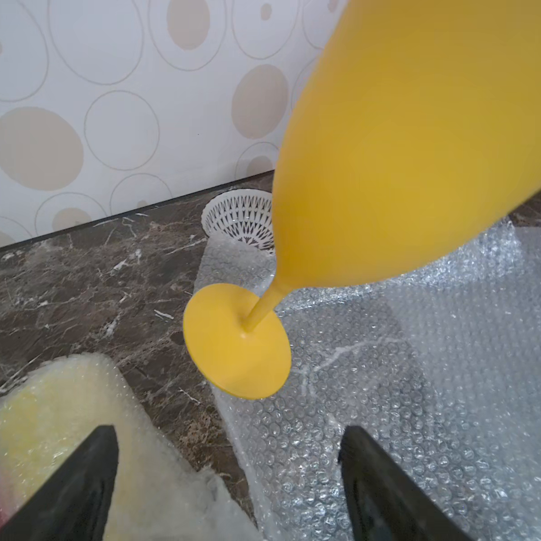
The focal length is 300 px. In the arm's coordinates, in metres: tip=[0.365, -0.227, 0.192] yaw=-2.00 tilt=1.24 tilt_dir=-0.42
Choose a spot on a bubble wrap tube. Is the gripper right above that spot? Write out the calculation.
Bubble wrap tube: at (170, 502)
Going straight down, the gripper lands at: (236, 525)
Offset right in the picture ≈ -0.040 m
Offset up in the picture ≈ 0.005 m
Picture right, in the arm's axes = (cos(yaw), sin(yaw)) = (cos(-2.00), sin(-2.00)) = (-0.416, -0.909)
Picture up, in the arm's axes = (-sin(yaw), cos(yaw)) = (0.909, -0.416)
Move = offset right × picture right + offset up × picture up = -0.040 × (-0.416, -0.909) + 0.005 × (0.909, -0.416) = (0.021, 0.034) m
New position = tip + move = (0.365, -0.227) + (0.021, 0.034) = (0.386, -0.193) m
Length of the move = √(0.021² + 0.034²) = 0.040 m
Lined up (within 0.02 m)? 0.040 ≥ 0.02, so no
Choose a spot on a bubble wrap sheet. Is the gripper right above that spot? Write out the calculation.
Bubble wrap sheet: at (492, 361)
Going straight down, the gripper lands at: (236, 525)
Offset right in the picture ≈ 0.256 m
Offset up in the picture ≈ 0.117 m
Picture right, in the arm's axes = (cos(yaw), sin(yaw)) = (cos(-2.00), sin(-2.00)) = (-0.416, -0.909)
Picture up, in the arm's axes = (-sin(yaw), cos(yaw)) = (0.909, -0.416)
Move = offset right × picture right + offset up × picture up = 0.256 × (-0.416, -0.909) + 0.117 × (0.909, -0.416) = (0.000, -0.281) m
New position = tip + move = (0.365, -0.227) + (0.000, -0.281) = (0.365, -0.508) m
Length of the move = √(0.000² + (-0.281)²) = 0.281 m
Lined up (within 0.02 m)? 0.281 ≥ 0.02, so no
